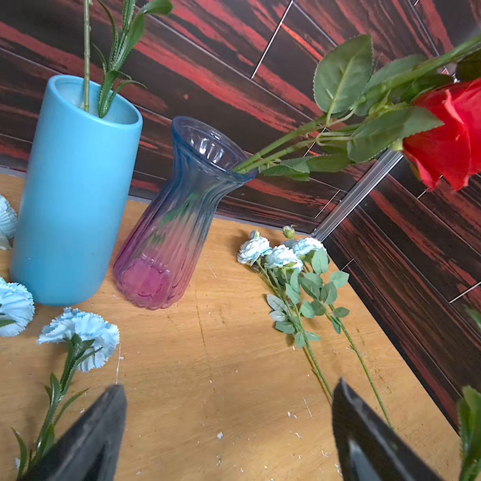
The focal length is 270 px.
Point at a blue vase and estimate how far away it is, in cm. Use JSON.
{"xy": [77, 187], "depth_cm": 22.4}
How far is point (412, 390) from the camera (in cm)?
56.7
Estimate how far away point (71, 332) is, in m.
0.26
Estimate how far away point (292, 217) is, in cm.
78.9
